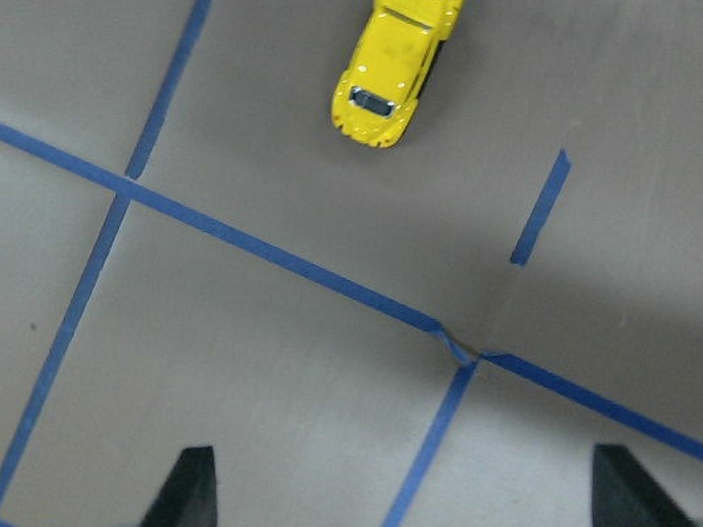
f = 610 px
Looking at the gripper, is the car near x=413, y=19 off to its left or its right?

It's right for the car near x=413, y=19.

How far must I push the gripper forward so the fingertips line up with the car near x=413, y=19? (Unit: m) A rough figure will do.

Something like 0.21 m.

